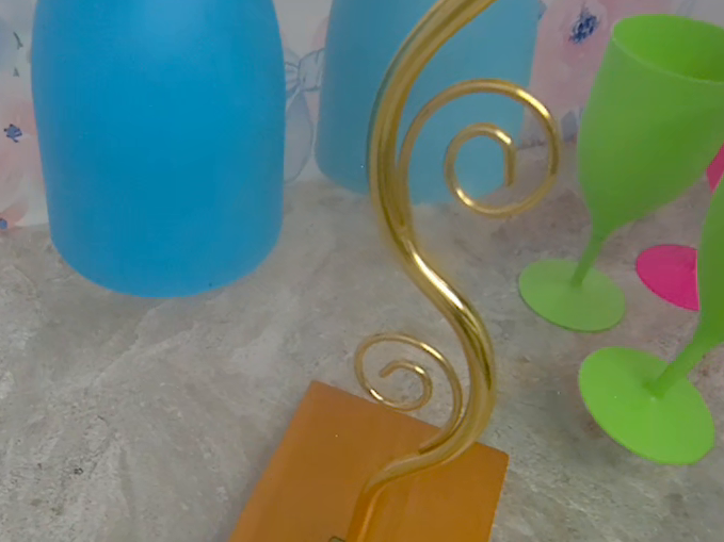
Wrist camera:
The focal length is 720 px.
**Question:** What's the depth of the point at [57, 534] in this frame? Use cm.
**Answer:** 34 cm

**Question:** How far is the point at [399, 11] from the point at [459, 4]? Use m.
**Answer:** 0.08 m

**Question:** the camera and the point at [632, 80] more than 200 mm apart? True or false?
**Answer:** True

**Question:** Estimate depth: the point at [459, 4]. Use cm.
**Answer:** 20 cm

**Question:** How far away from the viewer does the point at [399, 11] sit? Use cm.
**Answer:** 28 cm

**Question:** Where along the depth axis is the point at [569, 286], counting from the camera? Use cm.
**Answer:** 57 cm

